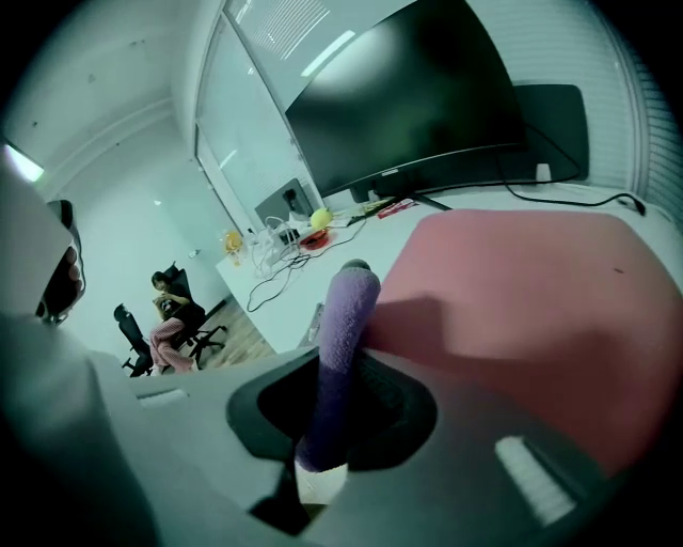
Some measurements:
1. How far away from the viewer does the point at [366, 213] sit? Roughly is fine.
52 cm
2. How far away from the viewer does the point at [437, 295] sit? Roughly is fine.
17 cm
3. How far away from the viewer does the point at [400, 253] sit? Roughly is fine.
27 cm
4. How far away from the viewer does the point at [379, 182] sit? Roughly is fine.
56 cm
